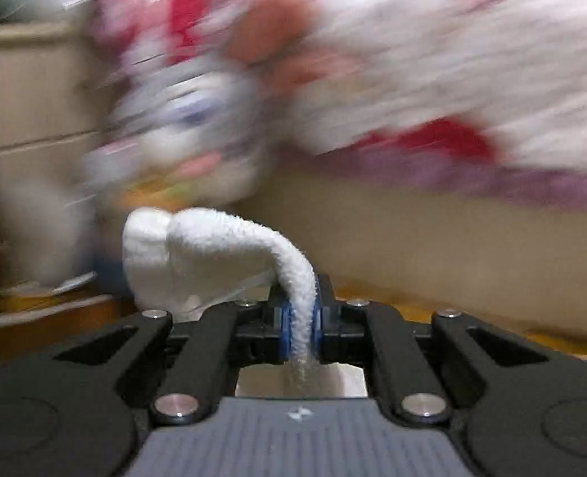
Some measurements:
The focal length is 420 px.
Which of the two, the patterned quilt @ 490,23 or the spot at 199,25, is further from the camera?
Of the two, the patterned quilt @ 490,23 and the spot at 199,25, the farther is the spot at 199,25.
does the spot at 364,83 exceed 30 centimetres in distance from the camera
yes
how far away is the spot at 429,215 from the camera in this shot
Relative to the camera, the spot at 429,215 sits at a depth of 53 centimetres.
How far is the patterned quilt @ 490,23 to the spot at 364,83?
Straight-line distance, the patterned quilt @ 490,23 to the spot at 364,83: 18 centimetres.
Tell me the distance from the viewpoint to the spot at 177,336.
In camera coordinates, the spot at 177,336 has a depth of 9 centimetres.
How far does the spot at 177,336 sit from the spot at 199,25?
The distance from the spot at 199,25 to the spot at 177,336 is 62 centimetres.
